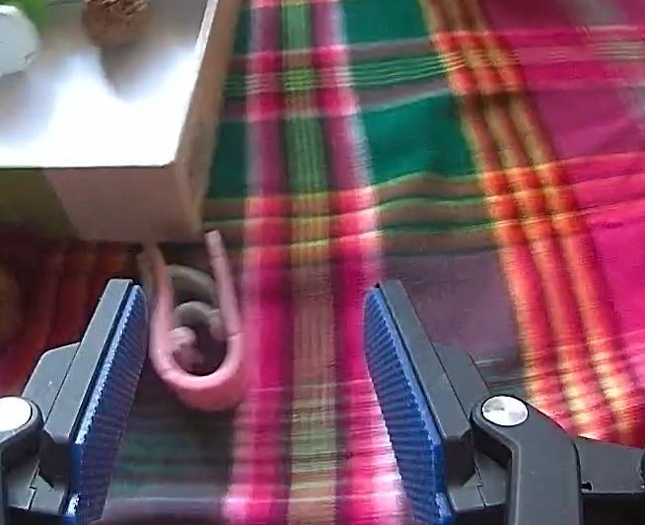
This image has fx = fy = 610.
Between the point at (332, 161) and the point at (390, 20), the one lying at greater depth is the point at (390, 20).
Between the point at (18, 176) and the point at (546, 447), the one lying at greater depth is the point at (18, 176).
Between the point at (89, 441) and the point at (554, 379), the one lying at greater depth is the point at (554, 379).
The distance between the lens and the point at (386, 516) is 13cm.
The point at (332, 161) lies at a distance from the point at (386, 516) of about 11cm.
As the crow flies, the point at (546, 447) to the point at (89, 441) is 6cm.
